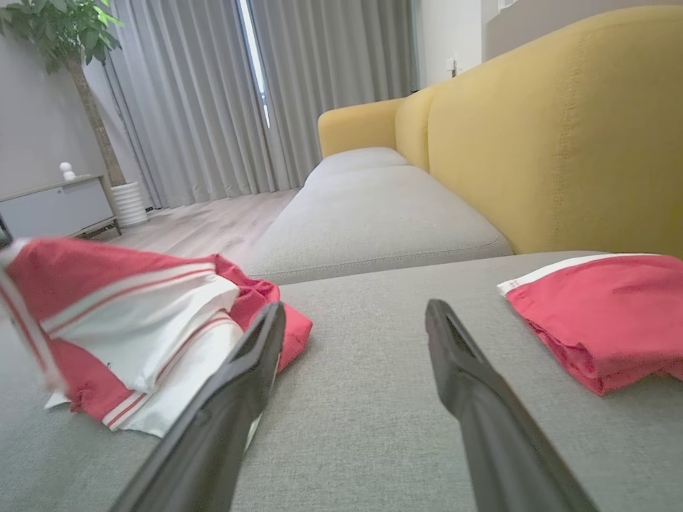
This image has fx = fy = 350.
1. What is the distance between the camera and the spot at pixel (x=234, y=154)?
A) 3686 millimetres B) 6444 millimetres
A
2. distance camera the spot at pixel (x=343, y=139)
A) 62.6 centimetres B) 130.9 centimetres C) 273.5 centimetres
C
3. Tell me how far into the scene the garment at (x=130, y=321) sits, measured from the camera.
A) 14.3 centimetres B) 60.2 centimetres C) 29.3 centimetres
C
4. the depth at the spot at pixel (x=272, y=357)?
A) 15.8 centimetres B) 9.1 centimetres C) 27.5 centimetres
B
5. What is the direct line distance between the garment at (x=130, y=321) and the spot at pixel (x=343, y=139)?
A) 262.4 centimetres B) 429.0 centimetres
A
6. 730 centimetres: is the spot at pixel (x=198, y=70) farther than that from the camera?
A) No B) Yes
A
